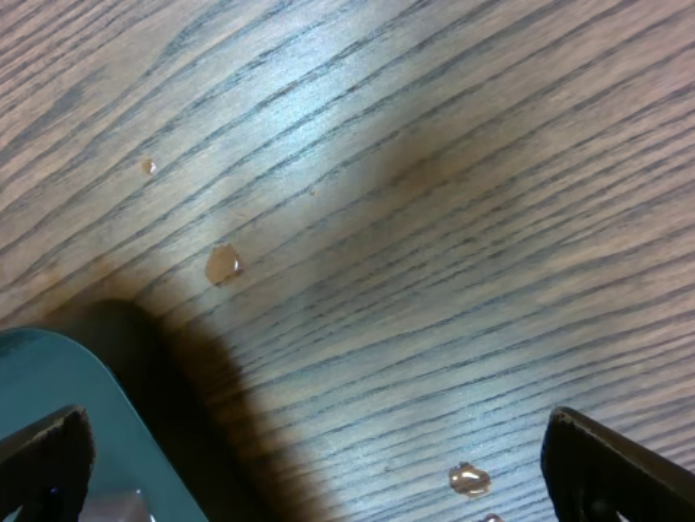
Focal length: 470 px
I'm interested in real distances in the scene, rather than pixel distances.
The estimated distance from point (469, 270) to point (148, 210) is 11.2 centimetres.
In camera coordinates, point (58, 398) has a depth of 17.7 centimetres.
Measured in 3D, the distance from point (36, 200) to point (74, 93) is 4.1 centimetres.
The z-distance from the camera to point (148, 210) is 15.9 centimetres.
